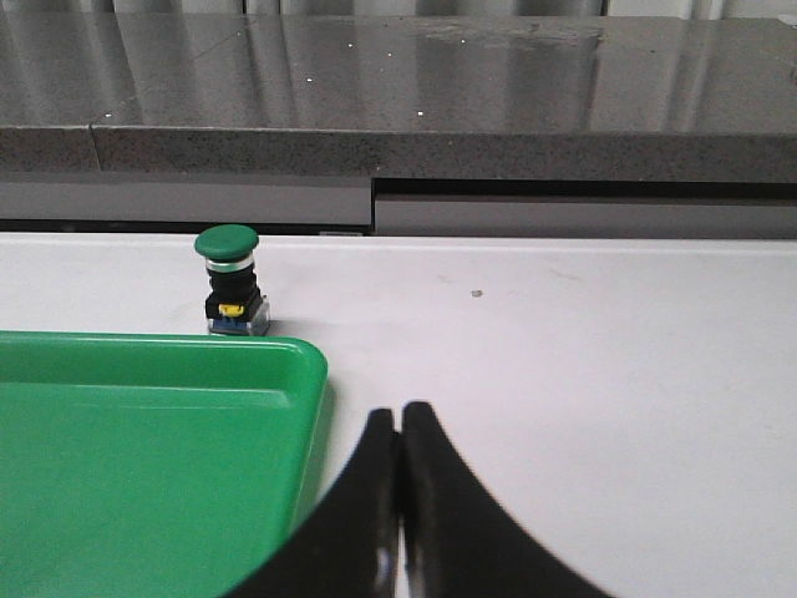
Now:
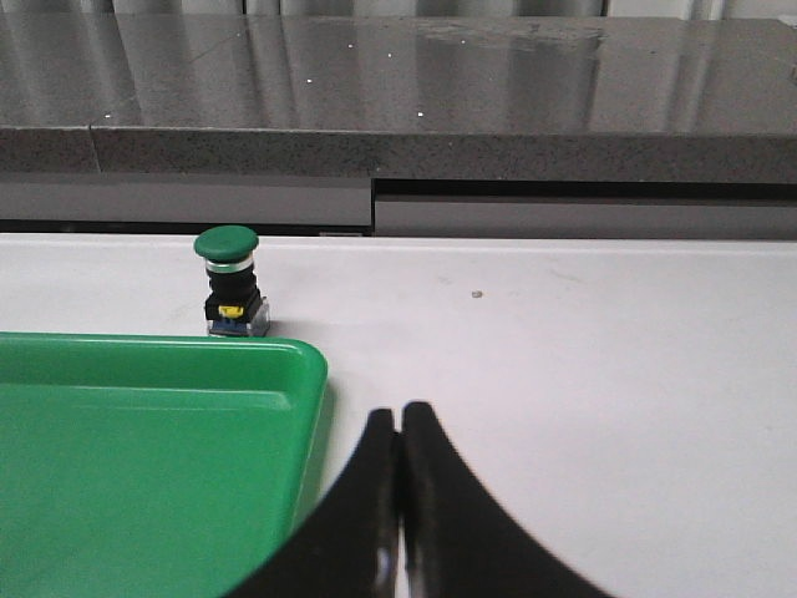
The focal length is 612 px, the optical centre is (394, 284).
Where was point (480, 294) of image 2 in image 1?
[479, 293]
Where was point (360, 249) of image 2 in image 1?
[360, 248]
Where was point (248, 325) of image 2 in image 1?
[248, 324]
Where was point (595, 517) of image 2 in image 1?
[594, 515]
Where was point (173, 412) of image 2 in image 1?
[174, 411]
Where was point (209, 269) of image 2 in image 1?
[210, 268]
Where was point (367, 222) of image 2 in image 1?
[368, 221]
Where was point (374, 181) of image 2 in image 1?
[374, 180]
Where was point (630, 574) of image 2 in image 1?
[629, 572]
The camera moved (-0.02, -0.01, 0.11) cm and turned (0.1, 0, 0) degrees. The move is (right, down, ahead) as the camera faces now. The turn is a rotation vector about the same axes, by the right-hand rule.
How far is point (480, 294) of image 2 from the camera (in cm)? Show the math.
Match in image 1: (479, 293)
Lens distortion: small
Corrected for the turn = (479, 293) rotated by (-0.1, 0, 0) degrees = (479, 294)
Parallax in x = 479 − 480 = -1 px, too small to triangulate
Depth ≈ 46.5 cm
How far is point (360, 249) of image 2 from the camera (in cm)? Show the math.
Match in image 1: (360, 248)
Lens distortion: small
Corrected for the turn = (360, 248) rotated by (-0.1, 0, 0) degrees = (360, 249)
Parallax in x = 360 − 360 = 0 px, too small to triangulate
Depth ≈ 52.7 cm
